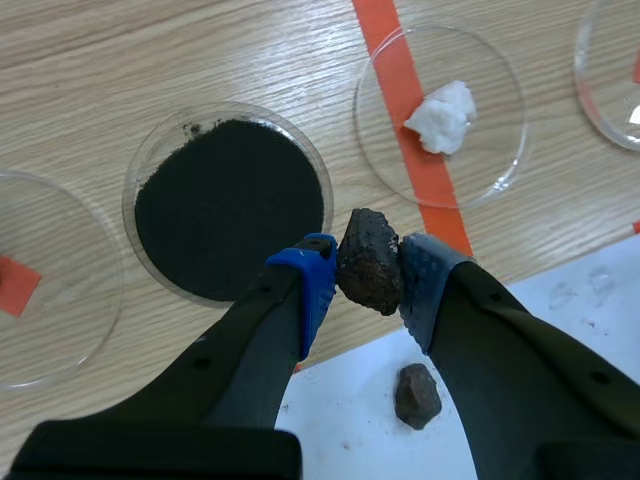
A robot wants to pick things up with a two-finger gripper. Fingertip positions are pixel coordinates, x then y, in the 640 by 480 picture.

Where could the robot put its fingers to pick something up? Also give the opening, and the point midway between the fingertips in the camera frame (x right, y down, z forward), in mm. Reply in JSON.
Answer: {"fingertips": [[374, 386], [456, 401]], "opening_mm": 45, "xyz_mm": [47, 75, 198]}

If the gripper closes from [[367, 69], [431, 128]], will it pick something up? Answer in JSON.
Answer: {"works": false, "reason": "finger_hits_object"}

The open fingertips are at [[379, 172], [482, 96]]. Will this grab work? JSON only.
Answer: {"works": false, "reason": "slips"}

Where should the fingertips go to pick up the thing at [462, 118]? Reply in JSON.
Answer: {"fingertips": [[403, 86], [469, 167]]}

